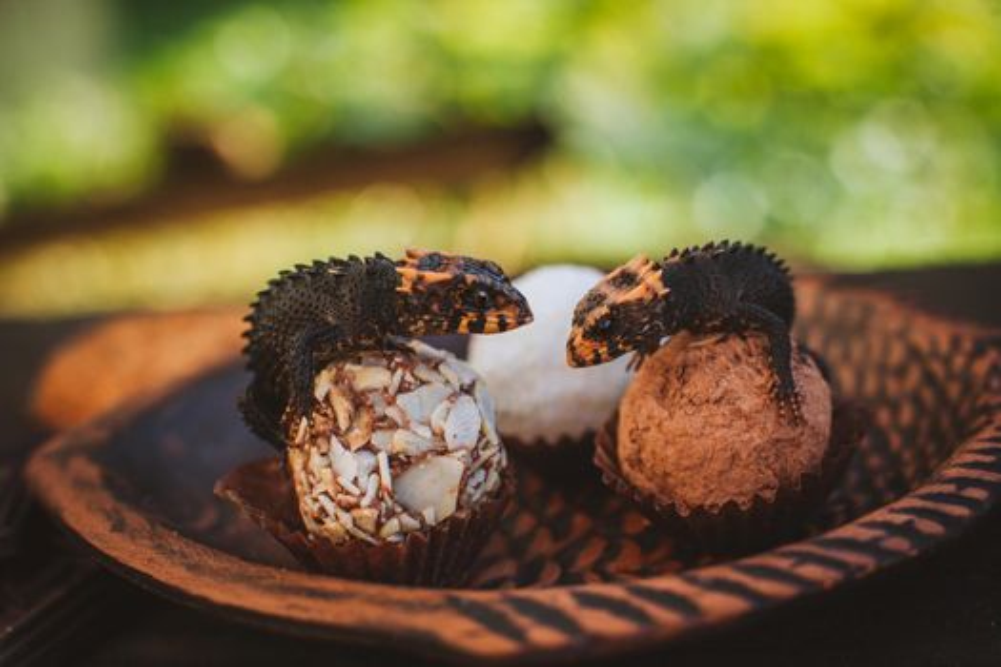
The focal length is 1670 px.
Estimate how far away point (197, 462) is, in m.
0.30
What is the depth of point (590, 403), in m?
0.29
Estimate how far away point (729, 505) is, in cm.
25.1
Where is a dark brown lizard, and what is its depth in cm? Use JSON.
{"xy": [361, 323], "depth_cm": 25.0}
